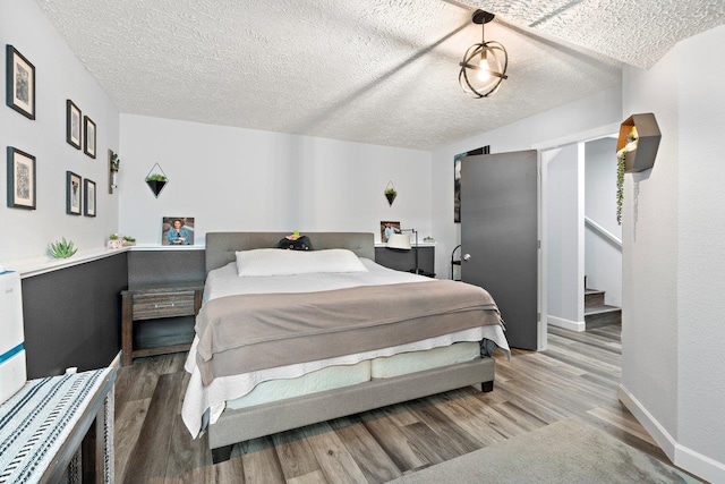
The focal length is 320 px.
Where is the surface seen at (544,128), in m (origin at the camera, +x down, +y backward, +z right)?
(-1.20, -3.41, 1.93)

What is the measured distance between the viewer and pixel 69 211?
2139 millimetres

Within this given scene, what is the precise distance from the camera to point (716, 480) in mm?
1585

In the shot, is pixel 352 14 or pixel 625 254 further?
pixel 625 254

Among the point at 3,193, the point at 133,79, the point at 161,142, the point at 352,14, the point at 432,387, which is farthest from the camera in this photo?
the point at 161,142

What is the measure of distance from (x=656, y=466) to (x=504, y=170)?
273cm

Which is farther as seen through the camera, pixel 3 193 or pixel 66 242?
pixel 66 242

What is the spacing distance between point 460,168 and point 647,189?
232 centimetres

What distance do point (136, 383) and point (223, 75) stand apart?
2.61 metres

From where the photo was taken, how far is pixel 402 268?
16.0 ft

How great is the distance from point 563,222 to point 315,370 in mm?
3866

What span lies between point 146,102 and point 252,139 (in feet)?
3.67

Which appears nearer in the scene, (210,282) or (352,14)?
(352,14)

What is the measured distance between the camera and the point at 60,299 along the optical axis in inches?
73.5

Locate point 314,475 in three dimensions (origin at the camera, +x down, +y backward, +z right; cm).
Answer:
(118, -163, -24)

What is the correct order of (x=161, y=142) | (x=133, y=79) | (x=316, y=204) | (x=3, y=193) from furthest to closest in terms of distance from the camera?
(x=316, y=204), (x=161, y=142), (x=133, y=79), (x=3, y=193)

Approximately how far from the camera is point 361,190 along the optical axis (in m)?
4.64

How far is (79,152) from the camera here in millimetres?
2334

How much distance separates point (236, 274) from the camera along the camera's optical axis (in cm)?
313

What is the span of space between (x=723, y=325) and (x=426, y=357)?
1.56 meters

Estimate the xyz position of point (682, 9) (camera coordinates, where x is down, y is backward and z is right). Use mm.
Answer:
(-1100, -1522, 1516)

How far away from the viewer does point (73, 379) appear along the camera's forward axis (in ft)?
3.87

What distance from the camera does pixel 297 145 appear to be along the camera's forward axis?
4207 mm
